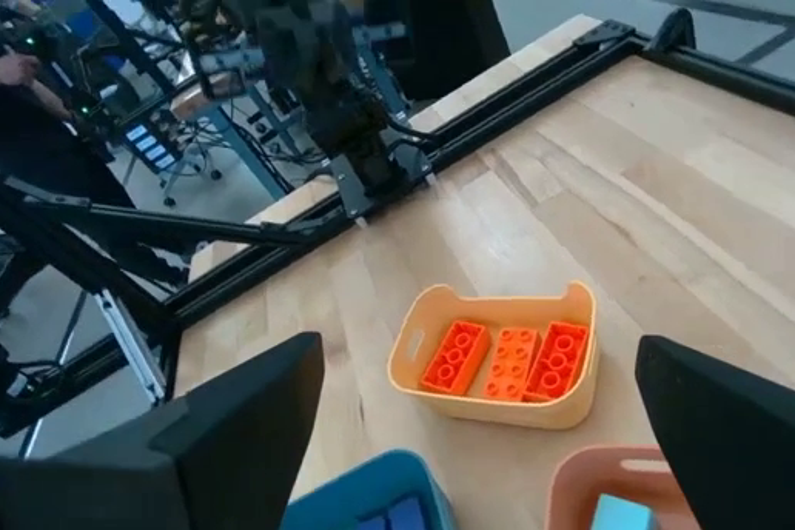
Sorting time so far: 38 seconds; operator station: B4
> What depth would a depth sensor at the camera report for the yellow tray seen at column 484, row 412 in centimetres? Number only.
35.1
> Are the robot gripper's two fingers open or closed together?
Open, spread apart.
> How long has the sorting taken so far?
The sorting has taken 38 seconds so far.
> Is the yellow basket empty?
No, it isn't empty.
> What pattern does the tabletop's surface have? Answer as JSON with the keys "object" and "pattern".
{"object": "tabletop", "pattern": "wood grain in joined strips"}
